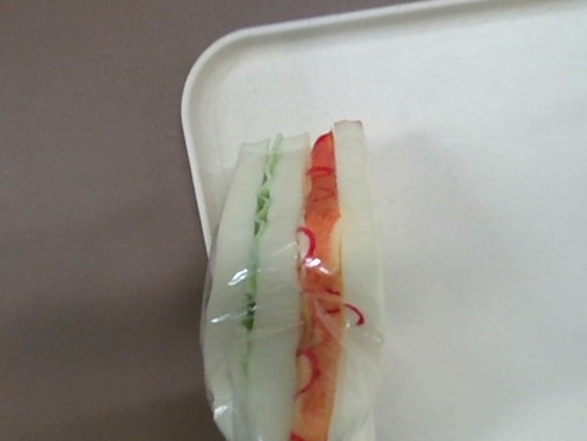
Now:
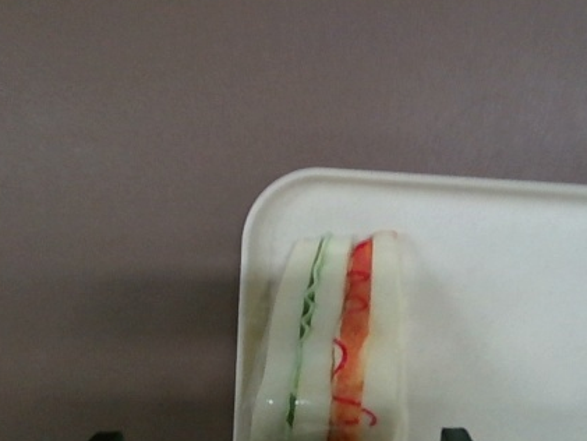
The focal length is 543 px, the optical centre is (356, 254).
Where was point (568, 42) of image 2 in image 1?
out of view
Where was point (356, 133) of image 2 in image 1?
out of view
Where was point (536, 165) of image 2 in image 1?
out of view
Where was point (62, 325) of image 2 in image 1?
[13, 269]
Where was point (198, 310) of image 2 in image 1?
[155, 216]
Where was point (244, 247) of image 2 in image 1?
[186, 135]
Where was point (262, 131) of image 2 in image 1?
[176, 9]
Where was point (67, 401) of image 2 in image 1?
[40, 347]
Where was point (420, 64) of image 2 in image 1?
out of view
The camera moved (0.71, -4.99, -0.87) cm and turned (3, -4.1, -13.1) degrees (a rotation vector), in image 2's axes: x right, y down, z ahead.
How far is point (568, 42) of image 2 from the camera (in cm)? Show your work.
In image 1: out of view, so can't triangulate
Depth ≈ 23.7 cm
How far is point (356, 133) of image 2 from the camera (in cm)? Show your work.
In image 1: out of view, so can't triangulate
Depth ≈ 24.9 cm
